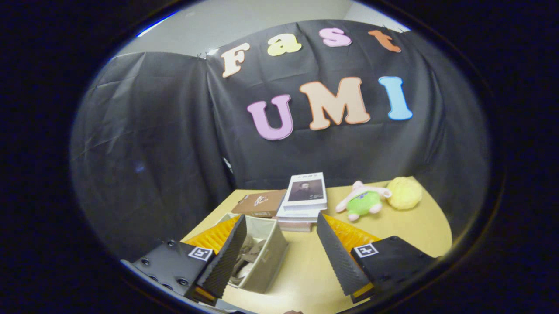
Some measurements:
Query: How far off is the box at pixel (266, 257) from pixel (381, 162)? Measure in m. Digits only.
Result: 0.843
Query: In this image, is the box at pixel (266, 257) over 0.6 m away from the camera? True or false?
Result: False.
Query: Let me know whether the green toy at pixel (363, 203) is farther from the camera than 1.1 m. True or false?
Result: False.
Query: Estimate, in the real 3D scene, the distance from the green toy at pixel (363, 203) to pixel (381, 167). Measure in m. Digits only.
Result: 0.459
Query: Compute the depth of pixel (270, 151) in camera coordinates. Measure in m. Digits only.
Result: 1.004
Query: Which one is more in the foreground, the brown book at pixel (260, 203) or pixel (297, 124)?
Result: brown book at pixel (260, 203)
